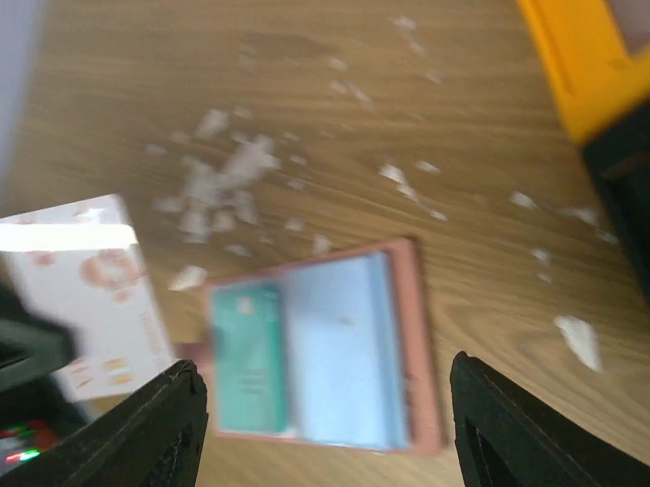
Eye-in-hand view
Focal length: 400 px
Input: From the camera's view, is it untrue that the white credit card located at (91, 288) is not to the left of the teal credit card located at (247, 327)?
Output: yes
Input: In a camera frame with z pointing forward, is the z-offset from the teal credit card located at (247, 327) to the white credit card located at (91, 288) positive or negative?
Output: negative
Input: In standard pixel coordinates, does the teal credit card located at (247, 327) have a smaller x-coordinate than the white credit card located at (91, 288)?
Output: no
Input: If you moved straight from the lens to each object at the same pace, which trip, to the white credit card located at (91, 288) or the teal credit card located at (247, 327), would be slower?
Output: the teal credit card
